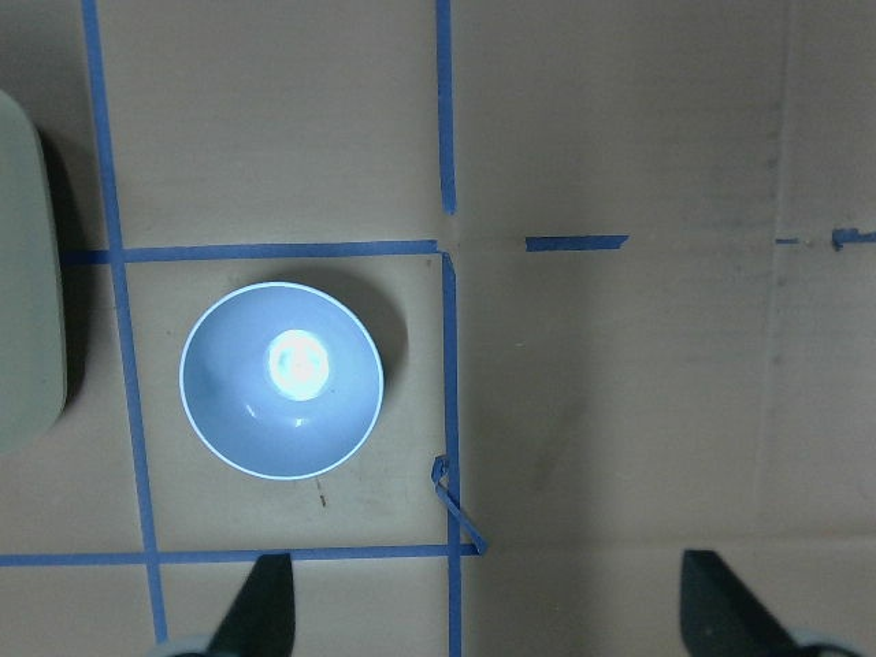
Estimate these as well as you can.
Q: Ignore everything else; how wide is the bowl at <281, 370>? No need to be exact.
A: About 14 cm
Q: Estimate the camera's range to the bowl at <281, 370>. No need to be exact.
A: About 47 cm
